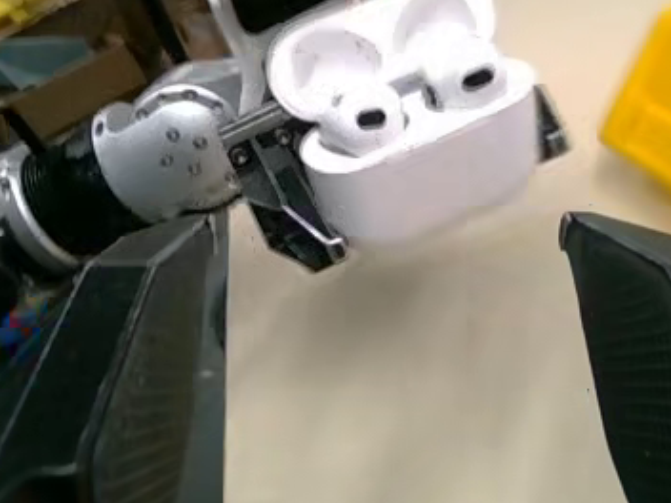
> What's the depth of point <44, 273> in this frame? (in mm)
Approx. 342 mm.
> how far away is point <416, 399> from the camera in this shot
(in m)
Approx. 0.32 m.
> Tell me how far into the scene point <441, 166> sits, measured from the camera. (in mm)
Approx. 193 mm.
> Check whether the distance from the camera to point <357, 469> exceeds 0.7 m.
No.
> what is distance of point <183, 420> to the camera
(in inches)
Approx. 3 in.
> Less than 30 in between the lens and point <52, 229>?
Yes.
